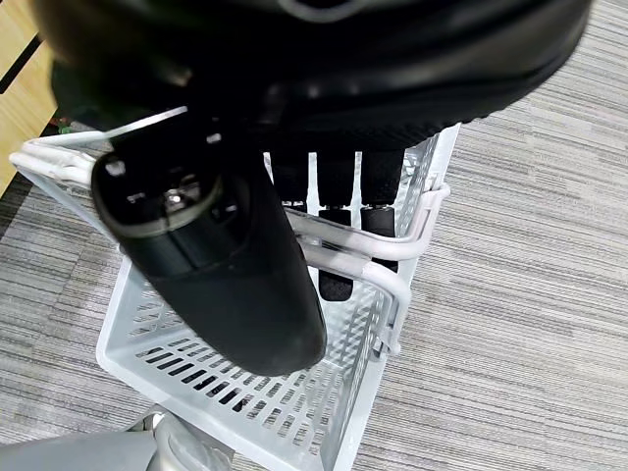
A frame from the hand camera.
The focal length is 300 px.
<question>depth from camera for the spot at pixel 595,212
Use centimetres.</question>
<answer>74.9 cm.</answer>
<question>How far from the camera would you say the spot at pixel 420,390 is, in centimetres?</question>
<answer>57.3 cm.</answer>
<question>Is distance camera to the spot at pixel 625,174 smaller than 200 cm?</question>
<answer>Yes.</answer>
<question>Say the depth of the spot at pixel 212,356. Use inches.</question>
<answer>12.3 in.</answer>
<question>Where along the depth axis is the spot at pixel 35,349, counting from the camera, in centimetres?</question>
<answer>54.1 cm.</answer>
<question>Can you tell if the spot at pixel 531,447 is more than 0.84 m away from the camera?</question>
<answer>No.</answer>
